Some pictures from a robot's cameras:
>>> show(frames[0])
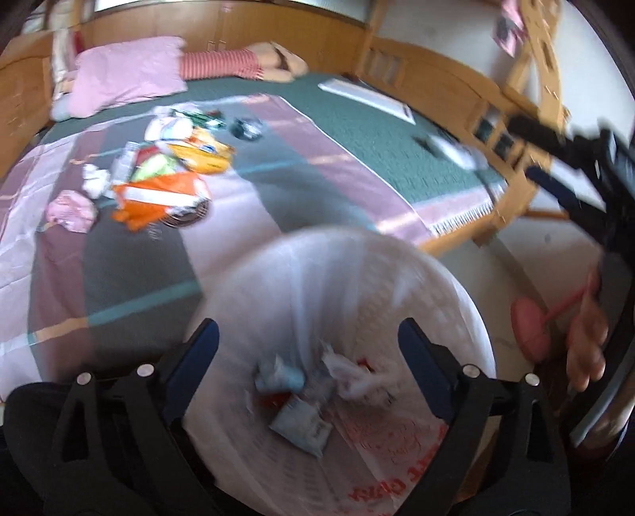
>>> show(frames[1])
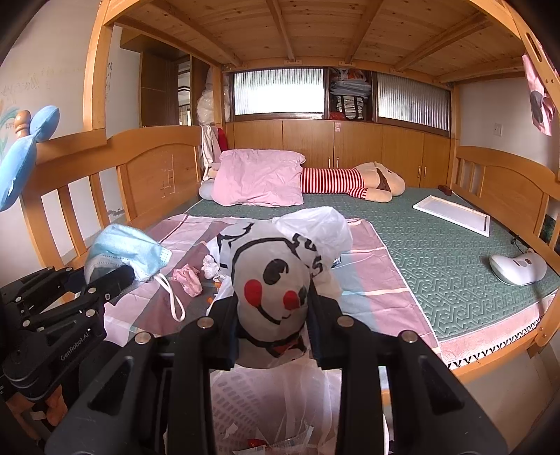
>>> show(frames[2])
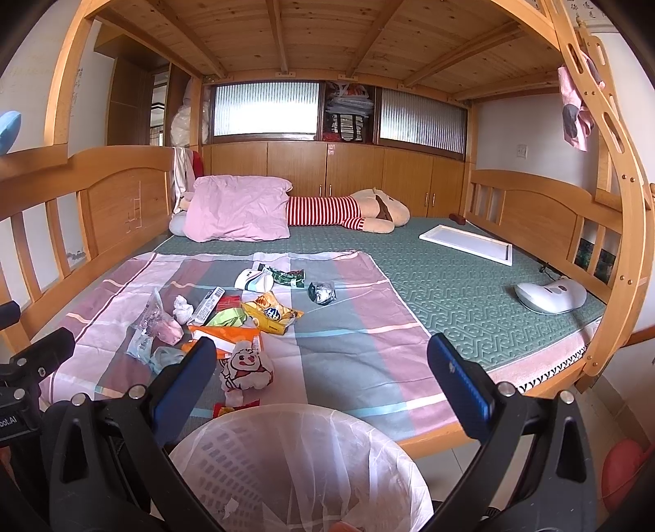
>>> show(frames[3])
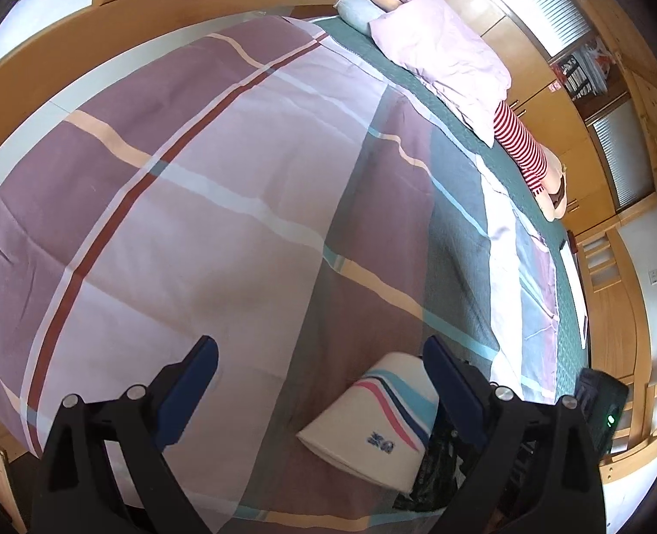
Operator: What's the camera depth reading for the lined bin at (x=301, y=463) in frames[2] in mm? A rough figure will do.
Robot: approximately 275 mm
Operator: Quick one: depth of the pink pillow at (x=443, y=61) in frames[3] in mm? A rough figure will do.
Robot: approximately 500 mm
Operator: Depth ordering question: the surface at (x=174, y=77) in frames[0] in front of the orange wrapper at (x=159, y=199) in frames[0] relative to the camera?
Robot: no
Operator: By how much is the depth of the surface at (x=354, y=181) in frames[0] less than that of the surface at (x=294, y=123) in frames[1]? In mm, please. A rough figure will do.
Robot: 1013 mm
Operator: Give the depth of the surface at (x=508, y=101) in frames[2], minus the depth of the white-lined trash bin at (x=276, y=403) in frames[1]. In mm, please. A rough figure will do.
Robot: 767 mm
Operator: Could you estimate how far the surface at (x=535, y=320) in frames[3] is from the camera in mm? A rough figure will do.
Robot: approximately 425 mm
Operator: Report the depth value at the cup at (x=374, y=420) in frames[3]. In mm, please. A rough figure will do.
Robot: approximately 139 mm
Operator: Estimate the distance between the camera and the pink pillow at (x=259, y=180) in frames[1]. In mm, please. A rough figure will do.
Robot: approximately 1148 mm
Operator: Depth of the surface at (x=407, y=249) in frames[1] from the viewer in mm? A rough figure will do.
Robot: approximately 677 mm
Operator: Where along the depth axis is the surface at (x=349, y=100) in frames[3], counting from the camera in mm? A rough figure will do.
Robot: approximately 316 mm
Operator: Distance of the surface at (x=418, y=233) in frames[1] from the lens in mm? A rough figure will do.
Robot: approximately 778 mm
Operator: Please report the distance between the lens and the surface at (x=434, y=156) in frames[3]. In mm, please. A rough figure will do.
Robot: approximately 382 mm
